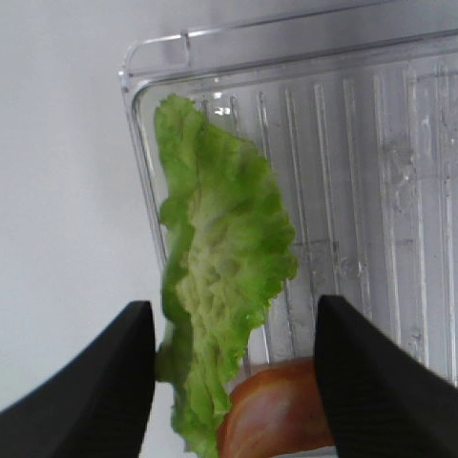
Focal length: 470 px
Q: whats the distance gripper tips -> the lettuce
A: Roughly 6.6cm.
